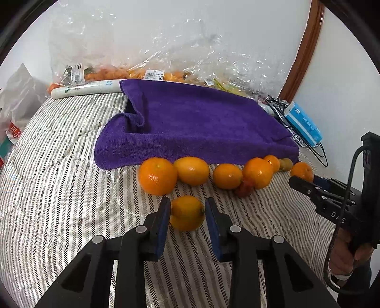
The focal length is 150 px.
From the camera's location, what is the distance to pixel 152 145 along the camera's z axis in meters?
0.161

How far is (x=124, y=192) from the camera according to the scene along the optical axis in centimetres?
14.7

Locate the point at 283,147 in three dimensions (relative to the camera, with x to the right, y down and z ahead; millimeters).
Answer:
(176, -32, 226)

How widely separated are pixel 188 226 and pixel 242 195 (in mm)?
88

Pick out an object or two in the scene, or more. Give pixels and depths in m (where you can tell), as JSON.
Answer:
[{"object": "small orange", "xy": [187, 213], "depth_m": 0.112}, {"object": "striped quilt", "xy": [59, 189]}]

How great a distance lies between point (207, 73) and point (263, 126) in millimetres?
215

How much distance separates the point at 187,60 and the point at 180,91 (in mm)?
144

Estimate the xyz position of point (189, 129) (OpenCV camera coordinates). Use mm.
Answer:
(3, -59, 240)

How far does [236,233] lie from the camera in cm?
7.2

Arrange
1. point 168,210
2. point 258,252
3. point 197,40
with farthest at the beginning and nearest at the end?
1. point 197,40
2. point 168,210
3. point 258,252

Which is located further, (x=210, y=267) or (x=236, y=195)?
(x=236, y=195)

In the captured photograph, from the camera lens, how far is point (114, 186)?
0.147 meters

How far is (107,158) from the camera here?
0.153 m

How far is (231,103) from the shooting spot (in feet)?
1.152

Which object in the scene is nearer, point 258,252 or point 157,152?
point 258,252

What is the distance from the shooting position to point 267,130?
0.309 m

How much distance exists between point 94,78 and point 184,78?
0.247 m

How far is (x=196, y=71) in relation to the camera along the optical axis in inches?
14.29
